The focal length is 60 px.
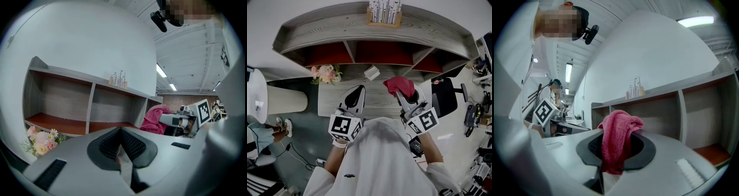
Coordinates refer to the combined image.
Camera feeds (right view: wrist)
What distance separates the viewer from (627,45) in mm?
461

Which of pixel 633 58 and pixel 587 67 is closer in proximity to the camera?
pixel 633 58

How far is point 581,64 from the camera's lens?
5.749 feet

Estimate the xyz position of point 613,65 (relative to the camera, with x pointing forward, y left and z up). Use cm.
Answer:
(59.6, 4.2, 35.6)

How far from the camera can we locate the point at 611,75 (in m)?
0.589

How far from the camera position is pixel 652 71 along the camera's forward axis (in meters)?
0.289

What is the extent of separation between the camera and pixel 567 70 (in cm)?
142.2

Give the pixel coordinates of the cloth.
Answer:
(617,141)

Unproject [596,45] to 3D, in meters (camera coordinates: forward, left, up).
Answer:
(1.234, 0.561, 1.452)

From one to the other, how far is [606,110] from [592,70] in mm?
992

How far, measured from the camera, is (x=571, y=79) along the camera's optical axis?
7.847 ft

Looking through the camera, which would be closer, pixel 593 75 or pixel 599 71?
pixel 599 71

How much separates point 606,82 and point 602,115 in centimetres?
36.7

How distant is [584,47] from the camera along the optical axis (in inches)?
47.40

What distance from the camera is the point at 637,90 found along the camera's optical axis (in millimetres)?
288

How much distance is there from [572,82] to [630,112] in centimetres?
346.5

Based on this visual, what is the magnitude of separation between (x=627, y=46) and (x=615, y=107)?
59.6 centimetres

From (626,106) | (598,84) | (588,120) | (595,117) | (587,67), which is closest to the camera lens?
(626,106)
